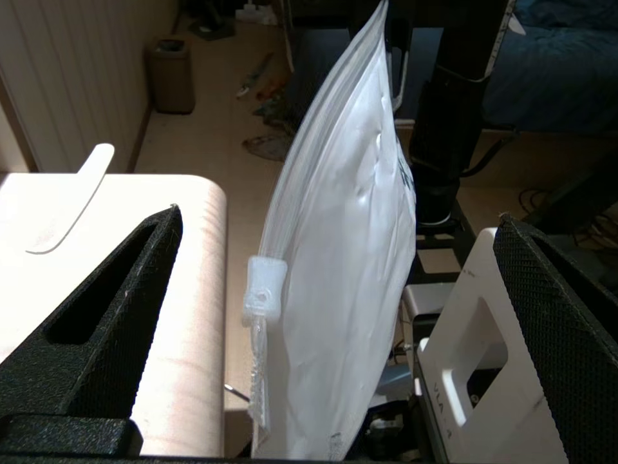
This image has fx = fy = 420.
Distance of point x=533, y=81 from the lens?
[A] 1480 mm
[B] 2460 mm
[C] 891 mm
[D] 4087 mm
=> [A] 1480 mm
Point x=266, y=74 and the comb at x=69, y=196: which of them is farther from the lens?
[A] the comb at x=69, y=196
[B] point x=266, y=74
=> [B] point x=266, y=74
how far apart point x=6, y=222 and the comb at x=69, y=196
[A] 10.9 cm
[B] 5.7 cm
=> [B] 5.7 cm
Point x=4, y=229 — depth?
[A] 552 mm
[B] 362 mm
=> [B] 362 mm
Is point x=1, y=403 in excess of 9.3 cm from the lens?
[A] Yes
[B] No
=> [B] No
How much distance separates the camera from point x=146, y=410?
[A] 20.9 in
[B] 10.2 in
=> [B] 10.2 in
